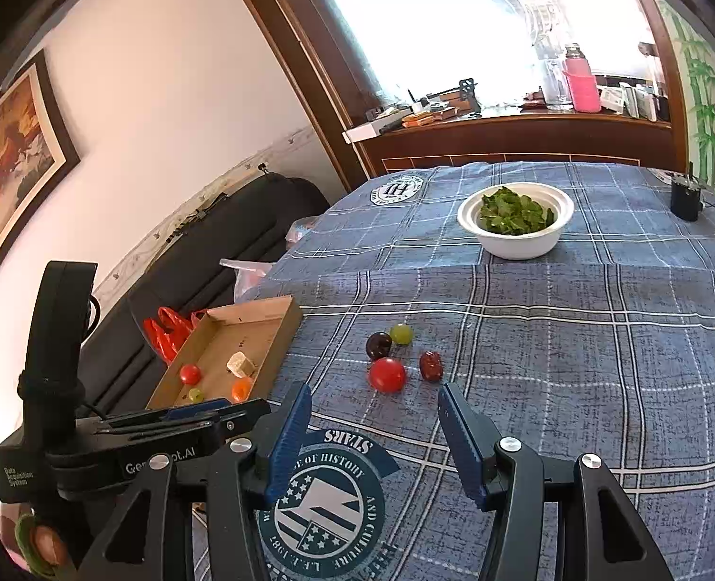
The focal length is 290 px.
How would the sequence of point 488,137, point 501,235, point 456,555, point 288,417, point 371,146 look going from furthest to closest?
point 371,146 > point 488,137 > point 501,235 > point 456,555 > point 288,417

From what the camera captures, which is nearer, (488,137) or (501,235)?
(501,235)

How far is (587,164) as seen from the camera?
15.88 inches

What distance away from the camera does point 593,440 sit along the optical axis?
138 millimetres

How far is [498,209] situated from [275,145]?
1500 millimetres

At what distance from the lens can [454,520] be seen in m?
0.147

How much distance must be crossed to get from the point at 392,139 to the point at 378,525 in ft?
3.737

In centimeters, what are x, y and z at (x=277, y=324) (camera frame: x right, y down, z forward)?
(-11.9, 4.9, 42.5)

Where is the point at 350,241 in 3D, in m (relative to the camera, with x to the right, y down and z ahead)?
(-0.014, -0.092, 0.547)

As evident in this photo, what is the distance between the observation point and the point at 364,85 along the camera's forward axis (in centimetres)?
113.1

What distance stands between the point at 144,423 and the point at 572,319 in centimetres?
36.2

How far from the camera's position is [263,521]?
0.195m

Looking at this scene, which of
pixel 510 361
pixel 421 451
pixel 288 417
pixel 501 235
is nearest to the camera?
pixel 288 417

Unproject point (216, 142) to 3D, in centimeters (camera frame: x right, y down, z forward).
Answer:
(-75.1, -79.6, 129.3)

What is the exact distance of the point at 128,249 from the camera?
1125 mm

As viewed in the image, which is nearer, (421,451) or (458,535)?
(458,535)

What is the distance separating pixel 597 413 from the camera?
151 millimetres

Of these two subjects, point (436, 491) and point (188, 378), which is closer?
point (436, 491)

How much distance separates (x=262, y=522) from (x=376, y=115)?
1.310 metres

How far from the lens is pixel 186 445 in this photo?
0.311 ft

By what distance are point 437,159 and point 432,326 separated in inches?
32.02

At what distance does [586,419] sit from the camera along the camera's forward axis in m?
0.154

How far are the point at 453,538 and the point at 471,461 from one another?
143 mm
